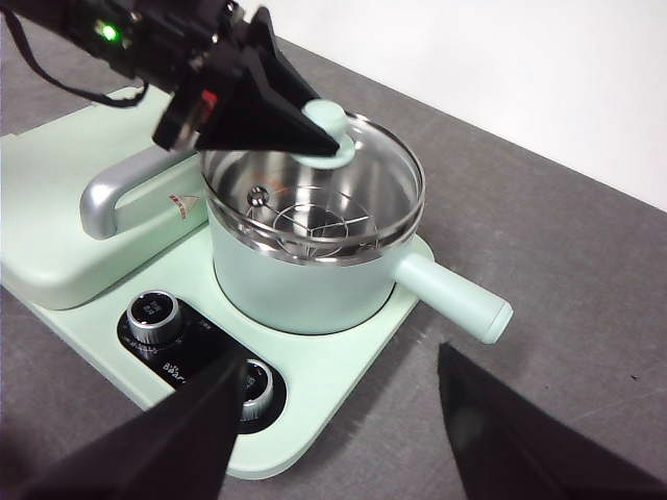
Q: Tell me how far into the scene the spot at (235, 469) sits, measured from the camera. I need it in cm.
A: Close to 28.1 centimeters.
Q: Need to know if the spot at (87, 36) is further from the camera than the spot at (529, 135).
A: no
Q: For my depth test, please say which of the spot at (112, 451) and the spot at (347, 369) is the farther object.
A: the spot at (347, 369)
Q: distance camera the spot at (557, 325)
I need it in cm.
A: Maybe 46.0 centimeters.
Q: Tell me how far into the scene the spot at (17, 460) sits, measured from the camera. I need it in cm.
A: 31.4 centimeters, roughly.
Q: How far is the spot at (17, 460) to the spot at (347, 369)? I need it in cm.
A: It's about 23.0 centimeters.
